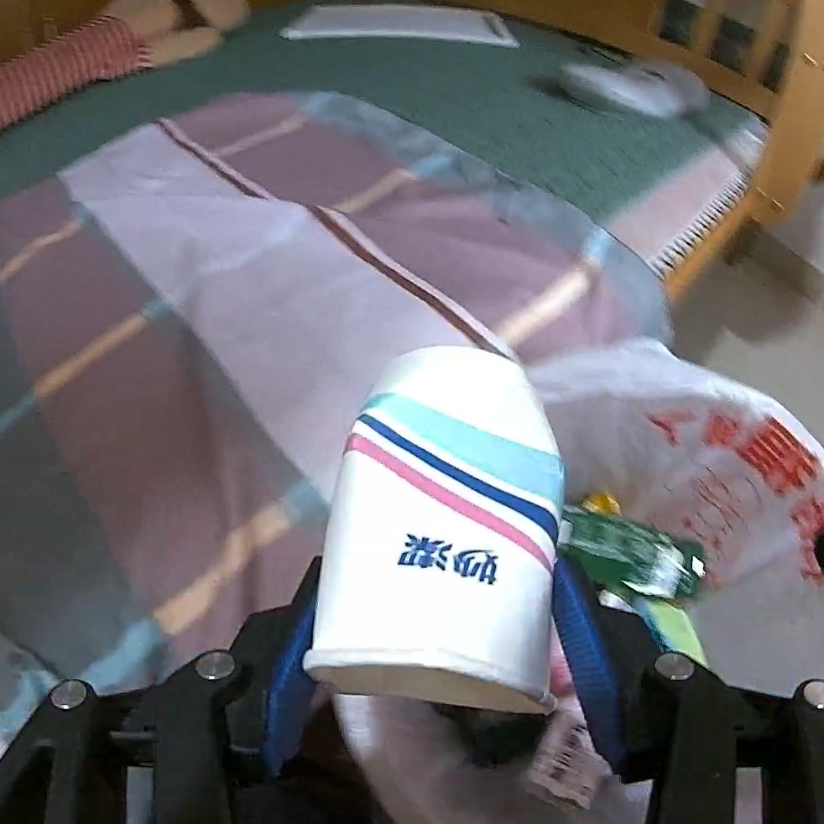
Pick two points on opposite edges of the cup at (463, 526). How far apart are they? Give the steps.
Physical span ~ 5.1 cm
Endpoints: (330, 511), (560, 537)
Span in the image = sqrt((560 - 330)**2 + (537 - 511)**2) = 231 px
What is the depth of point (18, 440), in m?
0.26
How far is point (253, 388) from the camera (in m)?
0.30
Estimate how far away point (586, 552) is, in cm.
29.6
